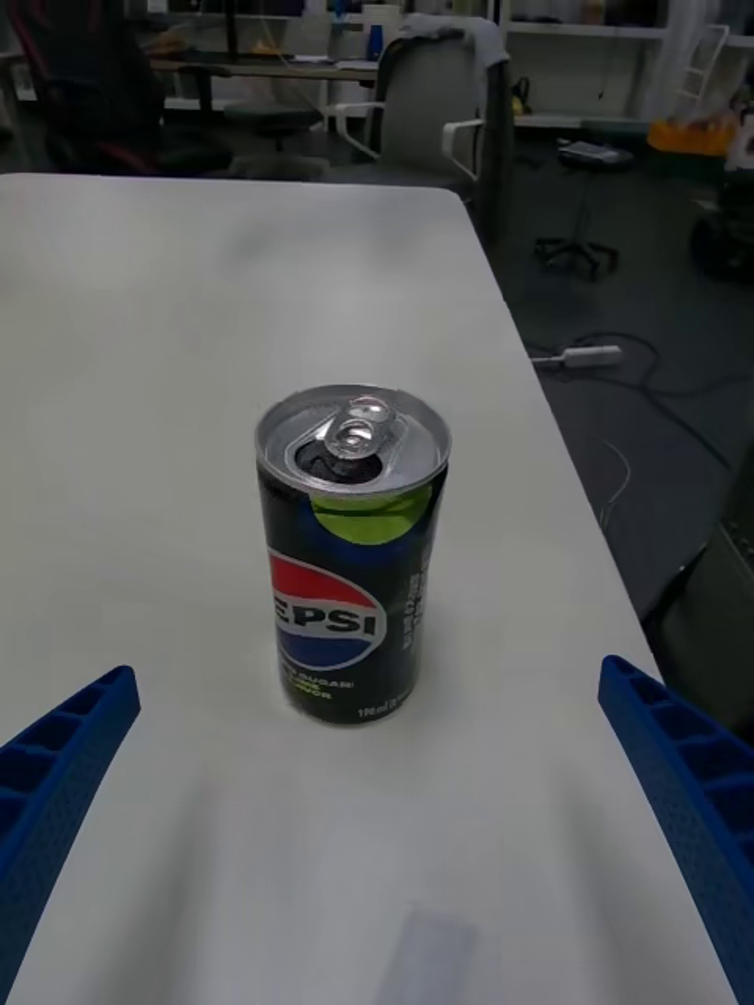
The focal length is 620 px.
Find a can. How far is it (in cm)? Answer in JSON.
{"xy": [349, 500], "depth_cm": 14.7}
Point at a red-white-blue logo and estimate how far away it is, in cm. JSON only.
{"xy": [314, 619], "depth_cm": 17.8}
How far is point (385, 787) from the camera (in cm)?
19.5
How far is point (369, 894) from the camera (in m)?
0.172
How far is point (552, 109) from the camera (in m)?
4.829
